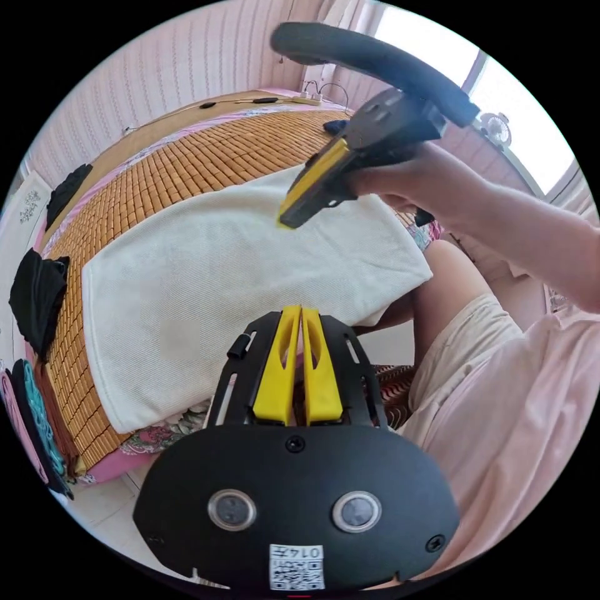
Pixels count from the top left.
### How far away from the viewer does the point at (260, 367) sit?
7.6cm

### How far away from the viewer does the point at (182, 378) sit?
19.4cm

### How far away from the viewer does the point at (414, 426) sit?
19.0cm

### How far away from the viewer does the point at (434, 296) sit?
33.7cm

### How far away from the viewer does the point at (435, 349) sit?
27.2cm

